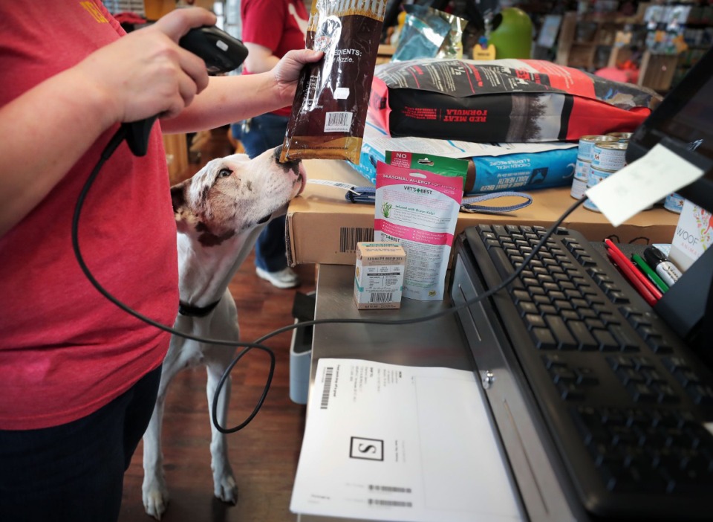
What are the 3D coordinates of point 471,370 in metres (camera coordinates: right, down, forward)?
(0.14, 0.13, 0.58)

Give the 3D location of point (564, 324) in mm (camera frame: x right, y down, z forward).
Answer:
(211, 64, 489)

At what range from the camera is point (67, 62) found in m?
0.48

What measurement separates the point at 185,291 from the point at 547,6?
3217 millimetres

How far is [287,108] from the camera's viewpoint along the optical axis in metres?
1.70

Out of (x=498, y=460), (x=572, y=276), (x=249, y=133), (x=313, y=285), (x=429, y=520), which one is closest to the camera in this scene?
(x=429, y=520)

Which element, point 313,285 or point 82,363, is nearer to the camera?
point 82,363

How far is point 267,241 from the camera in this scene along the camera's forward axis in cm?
225

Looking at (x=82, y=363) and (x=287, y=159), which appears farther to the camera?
(x=287, y=159)

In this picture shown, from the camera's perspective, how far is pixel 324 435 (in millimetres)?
462

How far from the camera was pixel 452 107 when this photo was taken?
948 mm

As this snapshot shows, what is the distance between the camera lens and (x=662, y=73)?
285 centimetres

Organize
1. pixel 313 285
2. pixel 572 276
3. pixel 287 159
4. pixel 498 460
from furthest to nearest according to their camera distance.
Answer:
pixel 313 285 → pixel 287 159 → pixel 572 276 → pixel 498 460

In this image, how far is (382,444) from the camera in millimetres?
459

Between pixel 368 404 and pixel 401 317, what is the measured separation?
0.64ft

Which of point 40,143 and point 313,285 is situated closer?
point 40,143

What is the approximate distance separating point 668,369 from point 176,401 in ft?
4.85

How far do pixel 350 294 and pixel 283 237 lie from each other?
1.62 metres

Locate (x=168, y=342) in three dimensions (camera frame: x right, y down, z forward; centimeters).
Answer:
(-26, 11, 66)

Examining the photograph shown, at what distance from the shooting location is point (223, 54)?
529 millimetres

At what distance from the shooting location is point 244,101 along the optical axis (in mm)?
802

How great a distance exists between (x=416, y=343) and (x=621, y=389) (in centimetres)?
26

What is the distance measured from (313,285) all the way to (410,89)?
4.94ft
